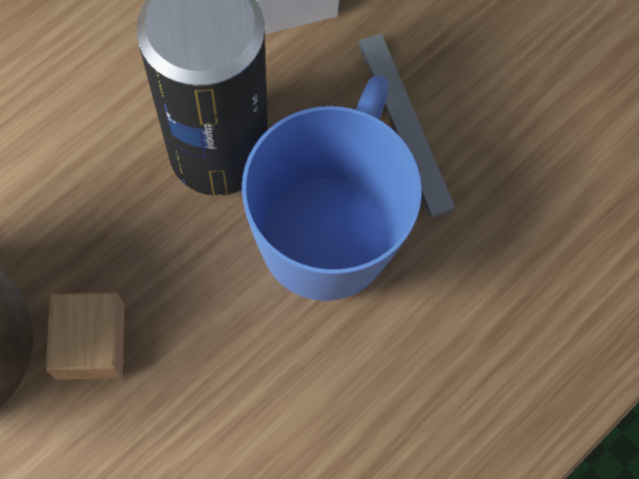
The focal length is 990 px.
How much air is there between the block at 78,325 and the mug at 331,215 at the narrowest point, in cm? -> 7
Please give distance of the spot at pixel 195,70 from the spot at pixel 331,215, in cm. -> 14
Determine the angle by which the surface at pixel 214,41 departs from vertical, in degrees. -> 90
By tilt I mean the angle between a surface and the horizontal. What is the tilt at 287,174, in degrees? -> 84
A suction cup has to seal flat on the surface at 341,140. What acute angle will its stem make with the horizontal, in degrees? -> 6
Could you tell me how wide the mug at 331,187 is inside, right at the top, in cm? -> 8
